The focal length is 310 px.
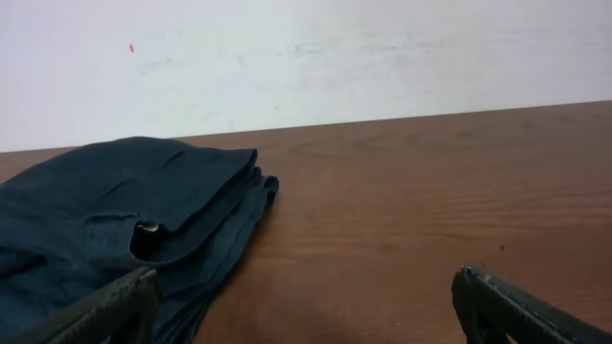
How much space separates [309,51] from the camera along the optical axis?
1.784 ft

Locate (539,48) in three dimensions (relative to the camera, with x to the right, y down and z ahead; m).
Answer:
(0.447, -0.240, 0.591)

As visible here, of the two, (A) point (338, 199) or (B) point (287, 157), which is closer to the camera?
(A) point (338, 199)

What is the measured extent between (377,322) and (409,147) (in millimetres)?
334

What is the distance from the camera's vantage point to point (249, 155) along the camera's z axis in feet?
1.172

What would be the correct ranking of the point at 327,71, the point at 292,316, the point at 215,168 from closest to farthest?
the point at 292,316
the point at 215,168
the point at 327,71

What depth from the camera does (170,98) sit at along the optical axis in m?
0.556

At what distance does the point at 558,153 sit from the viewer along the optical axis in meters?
0.492

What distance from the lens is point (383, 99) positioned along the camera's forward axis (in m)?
0.608

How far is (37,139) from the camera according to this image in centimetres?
56.4

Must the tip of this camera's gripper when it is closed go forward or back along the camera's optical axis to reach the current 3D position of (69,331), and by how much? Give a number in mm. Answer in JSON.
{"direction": "back", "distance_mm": 36}

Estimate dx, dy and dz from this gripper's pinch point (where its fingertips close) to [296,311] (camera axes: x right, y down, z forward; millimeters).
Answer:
(-9, 88, 177)

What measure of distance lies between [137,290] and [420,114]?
634mm

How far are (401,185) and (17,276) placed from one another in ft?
1.337

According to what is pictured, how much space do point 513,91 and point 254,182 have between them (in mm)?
584

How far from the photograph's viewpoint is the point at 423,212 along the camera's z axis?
38.0 centimetres

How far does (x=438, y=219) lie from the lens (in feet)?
1.211

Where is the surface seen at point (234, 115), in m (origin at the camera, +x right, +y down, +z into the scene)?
(-0.138, -0.109, 0.587)

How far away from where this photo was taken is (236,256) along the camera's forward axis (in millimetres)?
284

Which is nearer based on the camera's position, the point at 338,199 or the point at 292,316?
the point at 292,316

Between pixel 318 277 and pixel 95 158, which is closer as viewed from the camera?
pixel 318 277

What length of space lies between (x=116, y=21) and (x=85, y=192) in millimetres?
340

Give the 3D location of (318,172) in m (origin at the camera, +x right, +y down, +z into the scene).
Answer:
(0.017, 0.000, 0.469)

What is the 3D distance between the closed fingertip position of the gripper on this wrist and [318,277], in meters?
0.220

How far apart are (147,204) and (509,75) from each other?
0.676m

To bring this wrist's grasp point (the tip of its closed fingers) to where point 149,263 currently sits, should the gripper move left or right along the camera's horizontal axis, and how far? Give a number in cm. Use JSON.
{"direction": "left", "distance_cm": 10.7}

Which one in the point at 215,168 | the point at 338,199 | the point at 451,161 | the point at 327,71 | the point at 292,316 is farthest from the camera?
the point at 327,71
